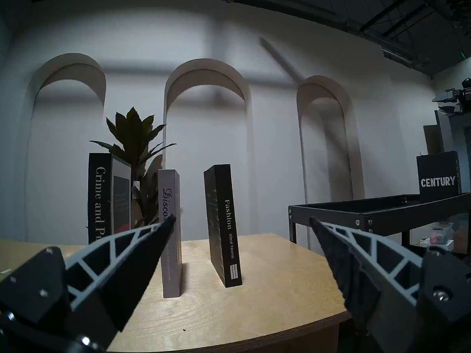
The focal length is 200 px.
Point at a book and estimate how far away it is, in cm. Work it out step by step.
Pixel: (168, 176)
Endpoints: (168, 169), (171, 297)
Span in the image = sqrt((171 - 168)**2 + (297 - 169)**2) = 128 px
Actual span ~ 23.8 cm
Depth = focal length * actual span / span in the image = 200 * 23.8 / 128 = 37.2 cm
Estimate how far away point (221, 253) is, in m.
0.405
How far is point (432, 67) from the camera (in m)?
3.327
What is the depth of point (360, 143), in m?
2.243
